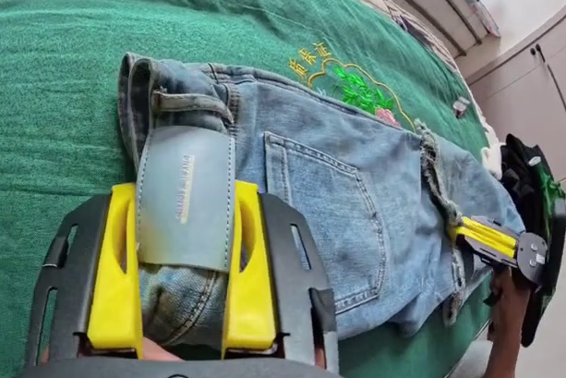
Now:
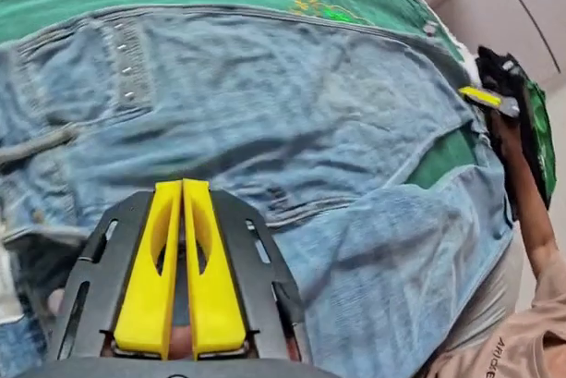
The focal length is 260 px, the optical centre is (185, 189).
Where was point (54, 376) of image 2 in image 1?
on the gripper
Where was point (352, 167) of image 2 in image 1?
hidden
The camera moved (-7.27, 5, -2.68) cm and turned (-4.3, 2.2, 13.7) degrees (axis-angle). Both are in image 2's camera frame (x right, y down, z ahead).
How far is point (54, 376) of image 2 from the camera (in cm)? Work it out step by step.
In image 1: it moves with the camera, so can't triangulate
Depth by eye ≈ 4.5 cm
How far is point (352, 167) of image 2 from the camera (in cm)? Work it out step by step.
In image 1: hidden, so can't triangulate
Depth by eye ≈ 21.5 cm
